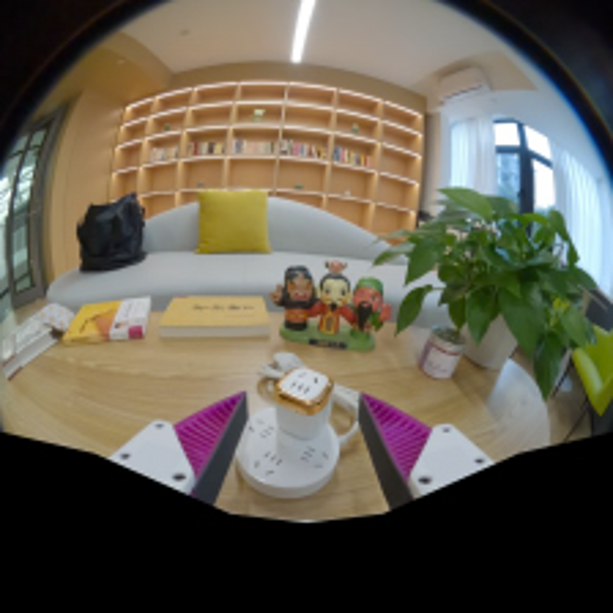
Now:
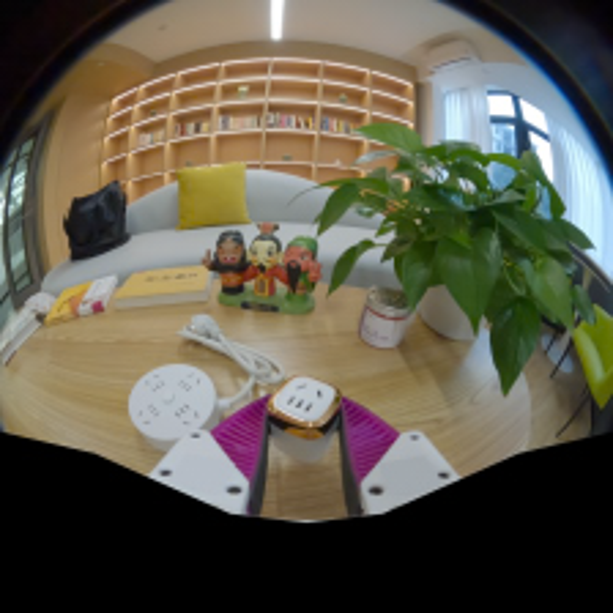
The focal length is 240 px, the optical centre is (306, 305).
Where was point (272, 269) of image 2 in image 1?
[341, 308]
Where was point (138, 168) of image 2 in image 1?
[148, 183]
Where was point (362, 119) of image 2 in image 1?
[373, 150]
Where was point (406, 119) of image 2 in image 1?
[416, 152]
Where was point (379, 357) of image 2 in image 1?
[440, 387]
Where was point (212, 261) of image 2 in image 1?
[281, 296]
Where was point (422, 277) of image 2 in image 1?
[483, 320]
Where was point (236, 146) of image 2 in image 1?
[249, 171]
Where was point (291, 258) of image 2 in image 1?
[363, 299]
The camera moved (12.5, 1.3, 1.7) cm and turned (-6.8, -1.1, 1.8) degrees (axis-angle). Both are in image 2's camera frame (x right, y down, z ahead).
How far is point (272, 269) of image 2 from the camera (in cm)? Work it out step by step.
Same point in image 1: (341, 308)
Lens distortion: small
Corrected for the turn = (341, 308) rotated by (6.8, 1.1, -1.8) degrees = (346, 278)
Parallax in x = 346 - 272 = 74 px
Pixels from centre = 346 - 306 = 40 px
Depth = (focal length * move right - pixels from centre * move ahead) / parallax = (240 * 12.5 - 40 * 1.7) / 74 = (3000 - 68) / 74 = 2932 / 74 = 39.6 cm
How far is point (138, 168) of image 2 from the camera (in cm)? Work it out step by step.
Same point in image 1: (148, 183)
Lens distortion: too large to triangulate
Estimated depth: about 197.3 cm
